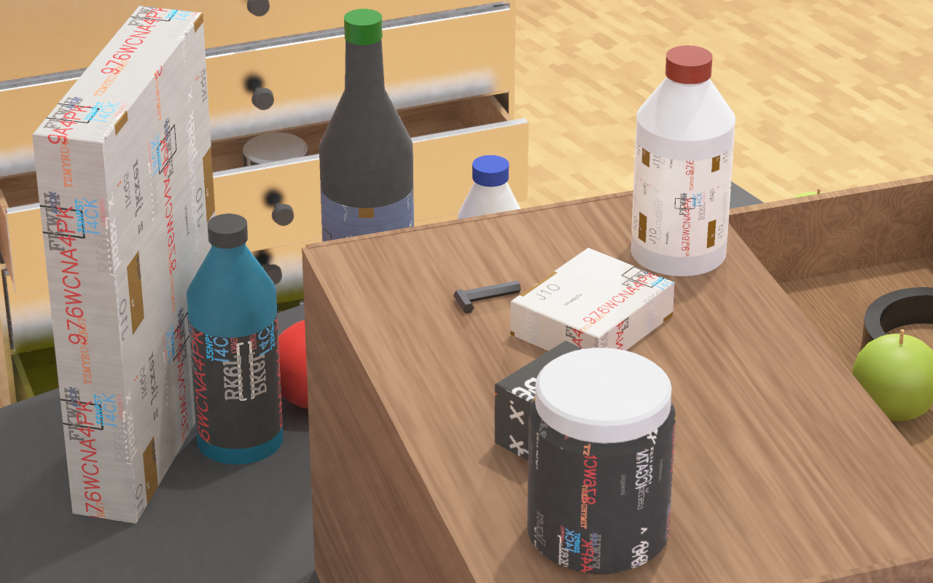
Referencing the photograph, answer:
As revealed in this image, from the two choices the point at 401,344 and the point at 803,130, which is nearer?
the point at 401,344

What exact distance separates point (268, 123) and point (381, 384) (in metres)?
1.543

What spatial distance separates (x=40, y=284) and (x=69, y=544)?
115.5 cm

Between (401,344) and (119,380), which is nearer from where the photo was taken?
(401,344)

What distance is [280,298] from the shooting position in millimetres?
3171

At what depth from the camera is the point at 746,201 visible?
7.453 feet

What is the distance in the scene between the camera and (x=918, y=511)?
1.415 metres

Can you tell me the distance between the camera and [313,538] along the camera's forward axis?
184.4cm

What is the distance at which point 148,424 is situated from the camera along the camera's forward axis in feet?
6.087

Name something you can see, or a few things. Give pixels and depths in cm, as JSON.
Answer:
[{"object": "box", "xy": [592, 304], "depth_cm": 155.3}, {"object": "bottle", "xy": [683, 170], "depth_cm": 158.9}]

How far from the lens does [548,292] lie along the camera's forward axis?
156.5 cm

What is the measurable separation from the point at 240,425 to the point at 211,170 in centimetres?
20.2

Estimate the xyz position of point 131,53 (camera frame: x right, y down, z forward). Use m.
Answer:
(-0.246, -0.175, 1.796)

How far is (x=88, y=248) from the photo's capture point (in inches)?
68.20

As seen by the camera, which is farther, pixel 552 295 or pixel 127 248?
pixel 127 248

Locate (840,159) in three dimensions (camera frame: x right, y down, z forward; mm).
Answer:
(577, -203, 3772)

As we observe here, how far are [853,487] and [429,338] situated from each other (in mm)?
296

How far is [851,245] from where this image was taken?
5.889ft
